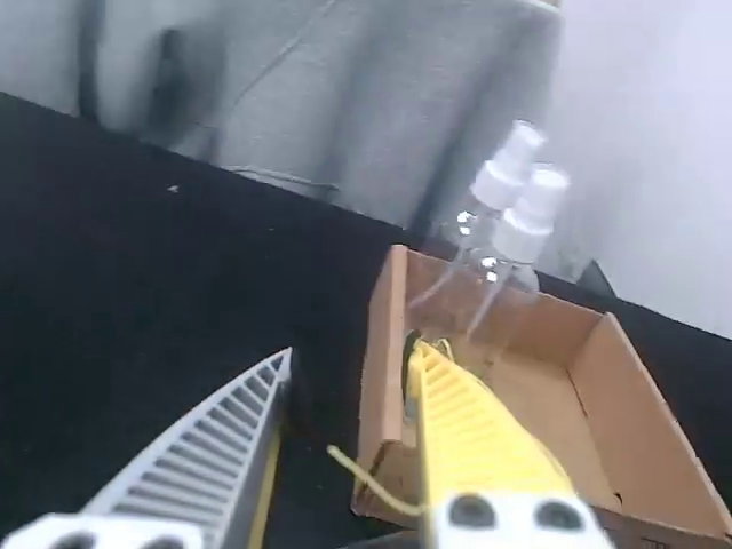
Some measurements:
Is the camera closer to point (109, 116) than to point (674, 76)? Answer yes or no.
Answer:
yes
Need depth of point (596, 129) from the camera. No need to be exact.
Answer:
113 cm
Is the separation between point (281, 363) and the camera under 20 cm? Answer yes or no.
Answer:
yes
